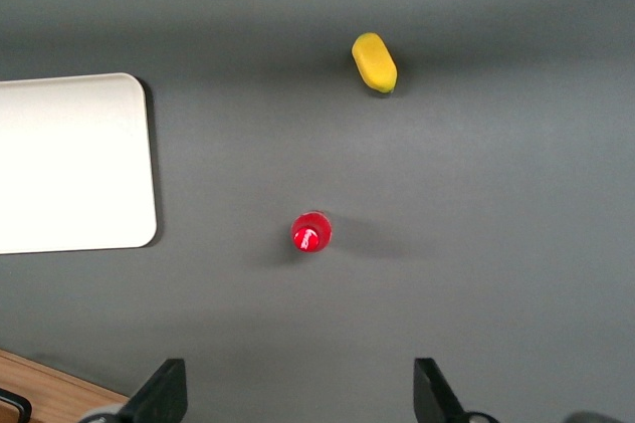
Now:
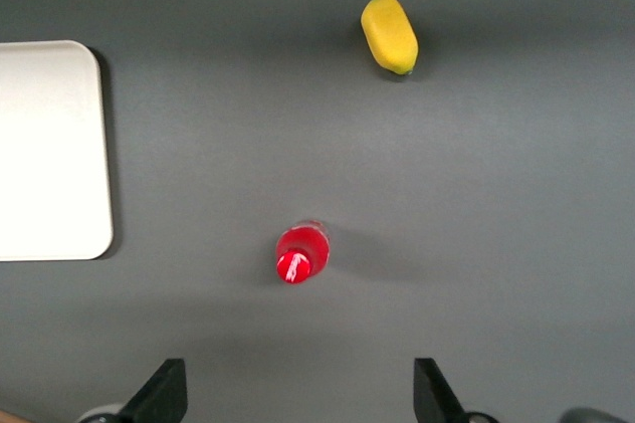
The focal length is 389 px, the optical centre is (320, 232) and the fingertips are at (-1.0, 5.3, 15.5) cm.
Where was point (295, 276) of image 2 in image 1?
[307, 245]
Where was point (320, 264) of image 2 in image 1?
[325, 239]
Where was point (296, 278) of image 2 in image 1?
[308, 247]
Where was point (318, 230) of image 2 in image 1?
[322, 215]
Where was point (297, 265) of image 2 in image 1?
[309, 238]
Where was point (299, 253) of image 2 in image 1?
[310, 229]
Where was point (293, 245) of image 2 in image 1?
[305, 224]
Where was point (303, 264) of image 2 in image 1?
[313, 237]
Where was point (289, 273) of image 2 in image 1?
[303, 243]
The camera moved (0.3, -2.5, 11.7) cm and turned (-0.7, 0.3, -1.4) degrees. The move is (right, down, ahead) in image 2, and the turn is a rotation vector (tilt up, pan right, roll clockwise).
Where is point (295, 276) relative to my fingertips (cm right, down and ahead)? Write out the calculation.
Same point in image 1: (307, 245)
Lens distortion: small
Corrected for the turn = (307, 245) rotated by (0.7, -0.3, 1.4) degrees = (305, 240)
Parallax in y = 240 - 276 = -36 px
Pixels from centre = 240 - 232 = 8 px
Depth = (focal length * move down - pixels from centre * move ahead) / parallax = (389 * (-2.5) - 8 * 11.7) / (-36) = (-972.5 - 93.6) / (-36) = -1066.1 / (-36) = 29.6 cm
Right of the camera = (x - centre x) * depth / focal length = (295 - 320) * 29.6 / 389 = -1.9 cm
Down from the camera = (y - centre y) * depth / focal length = (276 - 232) * 29.6 / 389 = 3.3 cm
From the fingertips = (right, down, depth) - fingertips = (-1.9, 3.3, 29.6) - (-1.0, 5.3, 15.5) = (-0.9, -2.0, 14.1) cm
If I closed now, would that point be between the fingertips? no
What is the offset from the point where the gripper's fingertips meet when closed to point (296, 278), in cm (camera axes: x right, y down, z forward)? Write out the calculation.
Same point in image 1: (308, 247)
Lens distortion: small
Corrected for the turn = (308, 247) rotated by (0.7, -0.3, 1.4) degrees = (306, 242)
Parallax in y = 242 - 278 = -36 px
Pixels from centre = 242 - 232 = 10 px
Depth = (focal length * move down - pixels from centre * move ahead) / parallax = (389 * (-2.5) - 10 * 11.7) / (-36) = (-972.5 - 117) / (-36) = -1089.5 / (-36) = 30.3 cm
Right of the camera = (x - centre x) * depth / focal length = (296 - 320) * 30.3 / 389 = -1.9 cm
Down from the camera = (y - centre y) * depth / focal length = (278 - 232) * 30.3 / 389 = 3.6 cm
From the fingertips = (right, down, depth) - fingertips = (-1.9, 3.6, 30.3) - (-1.0, 5.3, 15.5) = (-0.9, -1.7, 14.8) cm
If I closed now, would that point be between the fingertips? no
